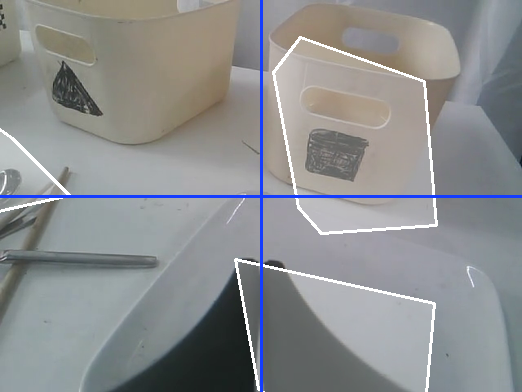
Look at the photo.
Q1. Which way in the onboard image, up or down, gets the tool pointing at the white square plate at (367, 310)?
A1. down

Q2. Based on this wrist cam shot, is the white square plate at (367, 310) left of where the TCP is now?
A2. no

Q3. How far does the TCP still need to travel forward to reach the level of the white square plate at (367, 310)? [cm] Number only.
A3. 15.5

